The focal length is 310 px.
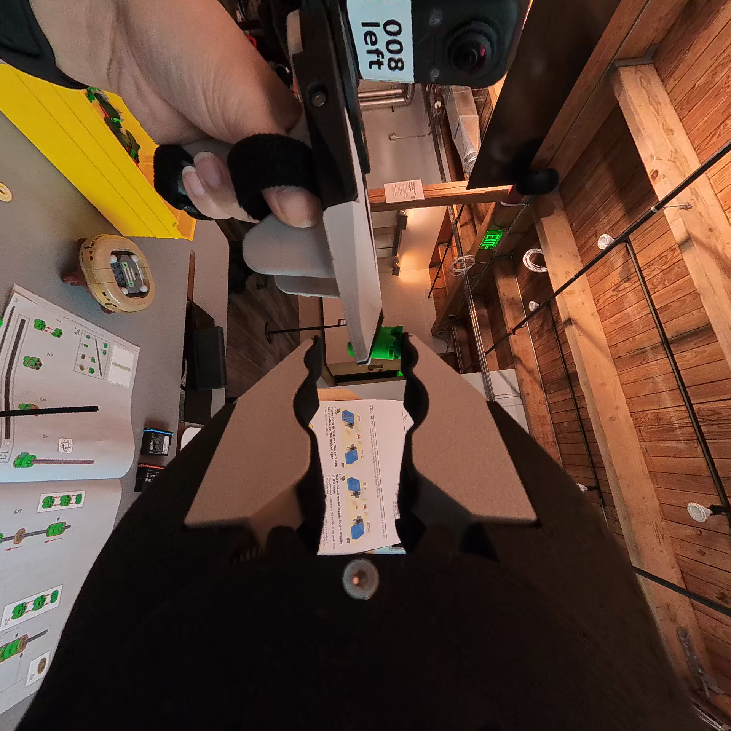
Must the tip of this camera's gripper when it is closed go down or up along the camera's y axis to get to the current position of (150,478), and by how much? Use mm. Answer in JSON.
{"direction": "down", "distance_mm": 185}

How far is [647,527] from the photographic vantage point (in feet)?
8.47

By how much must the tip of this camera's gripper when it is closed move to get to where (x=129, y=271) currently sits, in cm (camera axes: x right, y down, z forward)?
(-31.1, -11.1, 25.3)

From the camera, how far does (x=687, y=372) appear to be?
2.30m

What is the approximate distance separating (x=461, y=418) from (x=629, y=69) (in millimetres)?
3740

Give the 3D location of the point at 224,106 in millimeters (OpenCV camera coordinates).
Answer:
(-58, -106, 126)

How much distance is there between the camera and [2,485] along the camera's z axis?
286mm

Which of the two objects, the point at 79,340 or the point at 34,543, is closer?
the point at 34,543

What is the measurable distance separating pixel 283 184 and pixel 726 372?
3116mm

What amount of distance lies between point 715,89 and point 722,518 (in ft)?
9.38

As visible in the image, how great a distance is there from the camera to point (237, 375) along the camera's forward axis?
8.349 ft

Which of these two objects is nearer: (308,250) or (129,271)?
(308,250)

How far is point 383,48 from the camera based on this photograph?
0.509 feet

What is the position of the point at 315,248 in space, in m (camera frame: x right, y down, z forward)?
(-0.022, -0.051, 0.133)

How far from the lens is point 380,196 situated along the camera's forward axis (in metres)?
3.49

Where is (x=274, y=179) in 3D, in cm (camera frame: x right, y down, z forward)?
(-3.6, -7.3, 12.0)

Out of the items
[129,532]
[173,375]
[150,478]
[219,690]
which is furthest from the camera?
[173,375]

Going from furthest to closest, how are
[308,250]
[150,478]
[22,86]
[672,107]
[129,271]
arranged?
1. [672,107]
2. [150,478]
3. [129,271]
4. [22,86]
5. [308,250]

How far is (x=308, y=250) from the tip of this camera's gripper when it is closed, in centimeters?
4.8

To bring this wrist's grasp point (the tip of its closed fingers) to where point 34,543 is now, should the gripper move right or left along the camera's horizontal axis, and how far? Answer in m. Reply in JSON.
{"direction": "left", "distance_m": 0.331}

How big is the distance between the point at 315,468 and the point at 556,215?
170.12 inches

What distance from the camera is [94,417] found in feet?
1.26

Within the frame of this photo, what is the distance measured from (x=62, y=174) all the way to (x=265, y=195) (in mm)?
451

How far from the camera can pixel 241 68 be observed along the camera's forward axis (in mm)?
124

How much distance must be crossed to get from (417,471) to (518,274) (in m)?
5.23

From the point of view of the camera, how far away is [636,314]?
8.801 ft

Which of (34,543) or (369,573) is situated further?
(34,543)
